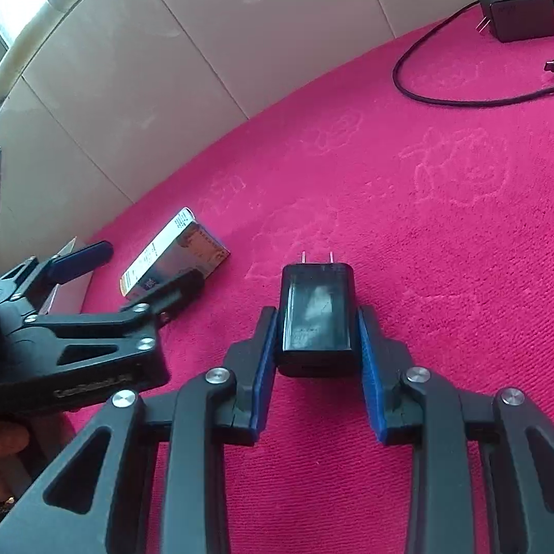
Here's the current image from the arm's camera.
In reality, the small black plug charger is 1 inch wide.
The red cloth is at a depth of 4 inches.
